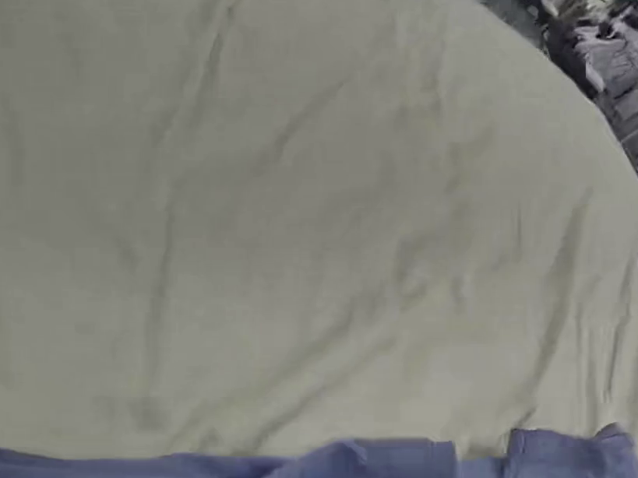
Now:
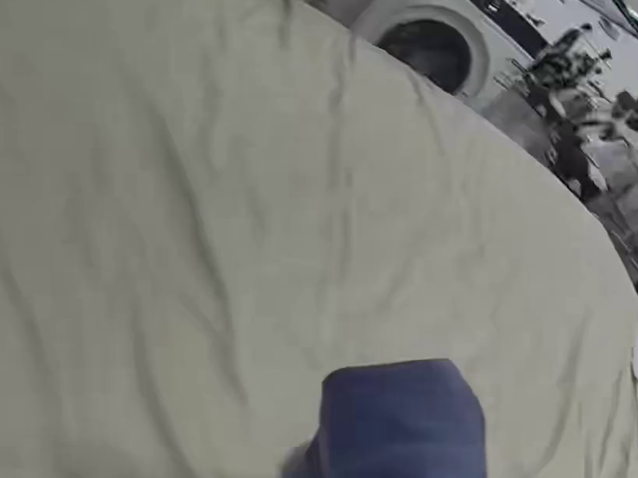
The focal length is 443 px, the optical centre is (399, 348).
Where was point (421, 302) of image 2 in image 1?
[328, 159]
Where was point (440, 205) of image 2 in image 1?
[377, 50]
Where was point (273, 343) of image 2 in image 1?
[47, 228]
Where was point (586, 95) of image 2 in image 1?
out of view
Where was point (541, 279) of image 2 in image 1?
[524, 148]
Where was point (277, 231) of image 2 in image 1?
[94, 77]
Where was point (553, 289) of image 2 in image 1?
[540, 163]
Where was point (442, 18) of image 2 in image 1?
out of view
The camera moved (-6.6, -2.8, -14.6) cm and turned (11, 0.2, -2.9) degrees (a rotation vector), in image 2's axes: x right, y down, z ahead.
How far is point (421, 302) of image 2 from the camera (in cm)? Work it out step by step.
Match in image 1: (328, 159)
Lens distortion: too large to triangulate
Depth ≈ 44.7 cm
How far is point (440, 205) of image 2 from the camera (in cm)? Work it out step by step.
Match in image 1: (377, 50)
Lens distortion: too large to triangulate
Depth ≈ 57.6 cm
